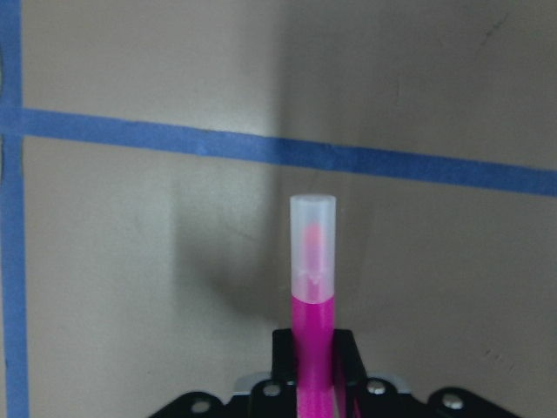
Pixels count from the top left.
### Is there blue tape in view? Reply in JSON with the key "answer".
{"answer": "yes"}

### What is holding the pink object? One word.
Gripper

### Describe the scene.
A black gripper holds a bright pink marker-like object with a translucent cap, pointing away from the gripper. Behind it is a plain greyish-beige surface marked with strips of blue tape. A soft shadow falls across the surface.

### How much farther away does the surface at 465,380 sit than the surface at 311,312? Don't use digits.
four centimetres

